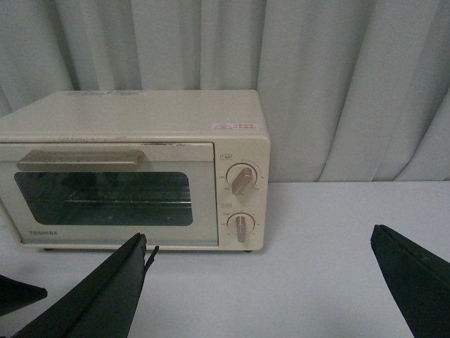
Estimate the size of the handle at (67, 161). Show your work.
True size ≈ 13.6 cm
Edge pixels: (20, 161), (142, 161)
Apparent size = 142 − 20 = 122 px
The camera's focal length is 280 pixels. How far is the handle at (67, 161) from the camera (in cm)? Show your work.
Distance = focal length × true size ÷ apparent size = 280 × 13.6 ÷ 122 = 31.2 cm
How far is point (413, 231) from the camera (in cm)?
47.6
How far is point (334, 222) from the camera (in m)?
0.50
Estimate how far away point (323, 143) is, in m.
0.54
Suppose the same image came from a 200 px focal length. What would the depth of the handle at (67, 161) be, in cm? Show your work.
Distance = focal length × true size ÷ apparent size = 200 × 13.6 ÷ 122 = 22.3 cm
